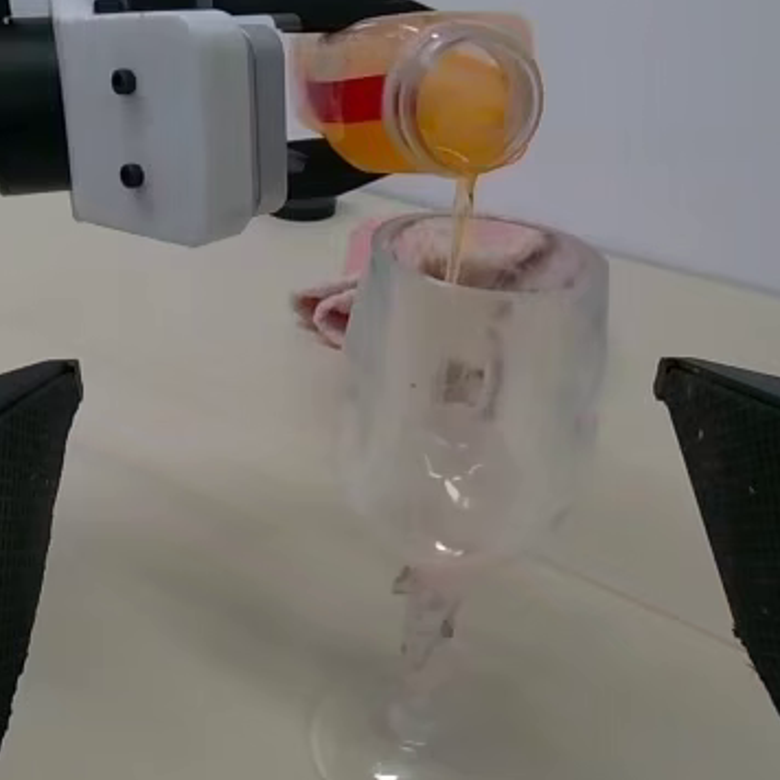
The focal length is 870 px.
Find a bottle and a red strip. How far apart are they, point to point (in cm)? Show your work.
Bottle: pixel (421, 90), depth ≈ 20.2 cm
Red strip: pixel (345, 97), depth ≈ 21.8 cm
Offset in the image plane ≈ 1.7 cm
Depth offset = 21.8 - 20.2 = 1.6 cm
Straight-line distance = sqrt(offset in the image plane^2 + depth offset^2) = sqrt(1.7^2 + 1.6^2) = 2.3 cm
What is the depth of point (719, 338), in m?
0.556
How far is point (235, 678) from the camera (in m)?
0.295
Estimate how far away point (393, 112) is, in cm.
20.8
